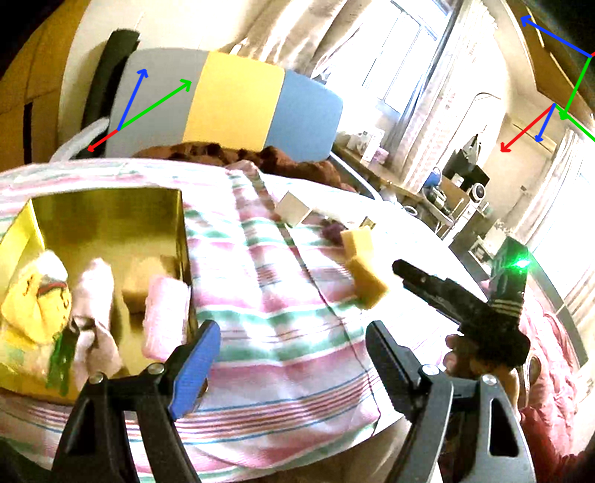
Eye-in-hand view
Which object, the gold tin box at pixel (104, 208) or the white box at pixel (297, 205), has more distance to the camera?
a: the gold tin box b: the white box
b: the white box

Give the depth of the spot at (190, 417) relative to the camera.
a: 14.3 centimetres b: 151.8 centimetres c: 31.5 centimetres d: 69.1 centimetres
a: 14.3 centimetres

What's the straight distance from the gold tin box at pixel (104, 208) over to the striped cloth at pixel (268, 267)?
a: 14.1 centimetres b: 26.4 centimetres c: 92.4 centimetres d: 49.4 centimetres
b: 26.4 centimetres

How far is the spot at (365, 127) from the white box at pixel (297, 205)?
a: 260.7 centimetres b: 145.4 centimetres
b: 145.4 centimetres

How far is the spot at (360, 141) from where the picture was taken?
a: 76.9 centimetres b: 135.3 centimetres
b: 135.3 centimetres

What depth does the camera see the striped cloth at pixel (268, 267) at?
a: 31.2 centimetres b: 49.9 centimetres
a: 31.2 centimetres

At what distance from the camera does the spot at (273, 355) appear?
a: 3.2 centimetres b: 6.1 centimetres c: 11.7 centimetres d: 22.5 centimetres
d: 22.5 centimetres

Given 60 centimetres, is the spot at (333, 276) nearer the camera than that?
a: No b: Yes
b: Yes

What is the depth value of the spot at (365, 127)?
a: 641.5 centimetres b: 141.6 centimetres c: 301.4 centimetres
b: 141.6 centimetres

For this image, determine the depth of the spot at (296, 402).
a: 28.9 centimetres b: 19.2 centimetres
b: 19.2 centimetres

